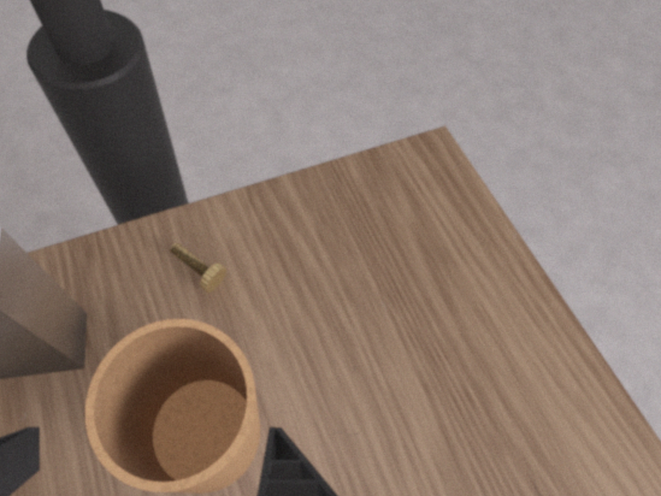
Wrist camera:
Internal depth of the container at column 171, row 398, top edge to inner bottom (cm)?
9.9
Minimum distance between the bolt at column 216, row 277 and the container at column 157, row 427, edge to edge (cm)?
5.1
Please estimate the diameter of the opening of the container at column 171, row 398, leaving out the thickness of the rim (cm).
5.6
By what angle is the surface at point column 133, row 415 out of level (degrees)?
90
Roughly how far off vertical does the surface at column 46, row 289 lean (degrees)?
0
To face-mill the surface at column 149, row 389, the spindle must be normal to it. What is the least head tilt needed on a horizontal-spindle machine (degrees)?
0
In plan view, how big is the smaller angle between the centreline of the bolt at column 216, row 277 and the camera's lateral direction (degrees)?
36
